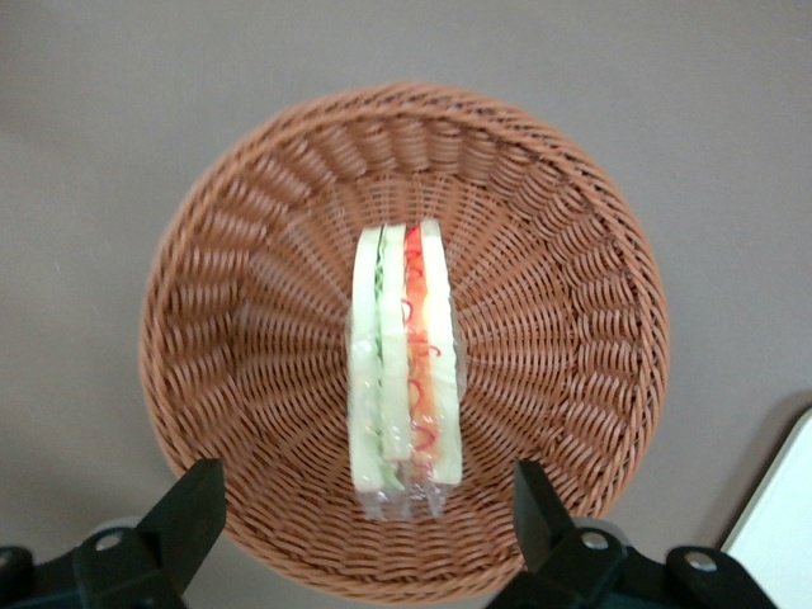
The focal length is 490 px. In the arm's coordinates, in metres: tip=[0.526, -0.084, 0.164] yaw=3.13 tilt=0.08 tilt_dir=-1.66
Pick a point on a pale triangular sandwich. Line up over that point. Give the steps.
Pale triangular sandwich: pixel (406, 373)
Where the gripper would land: (379, 424)
Gap right in the picture: about 0.012 m
Gap up in the picture: about 0.019 m
Picture right, in the arm's axes = (cos(yaw), sin(yaw)) = (cos(3.13), sin(3.13)) = (-1.000, 0.012)
Picture up, in the arm's axes = (-sin(yaw), cos(yaw)) = (-0.012, -1.000)
Move = gap right * picture right + gap up * picture up = 0.012 * (-1.000, 0.012) + 0.019 * (-0.012, -1.000) = (-0.012, -0.019) m
New position = tip + move = (0.526, -0.084) + (-0.012, -0.019) = (0.514, -0.103) m
Length of the move = sqrt((-0.012)^2 + (-0.019)^2) = 0.022 m
Lined up before moving (within 0.02 m)? 0.022 >= 0.02, so no
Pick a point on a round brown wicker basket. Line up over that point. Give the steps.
Round brown wicker basket: pixel (227, 253)
Where the gripper would land: (379, 424)
Gap right in the picture: about -0.092 m
Gap up in the picture: about 0.077 m
Picture right, in the arm's axes = (cos(yaw), sin(yaw)) = (cos(3.13), sin(3.13)) = (-1.000, 0.012)
Picture up, in the arm's axes = (-sin(yaw), cos(yaw)) = (-0.012, -1.000)
Move = gap right * picture right + gap up * picture up = -0.092 * (-1.000, 0.012) + 0.077 * (-0.012, -1.000) = (0.091, -0.078) m
New position = tip + move = (0.526, -0.084) + (0.091, -0.078) = (0.617, -0.162) m
Length of the move = sqrt(0.091^2 + (-0.078)^2) = 0.120 m
Lined up before moving (within 0.02 m)? 0.120 >= 0.02, so no
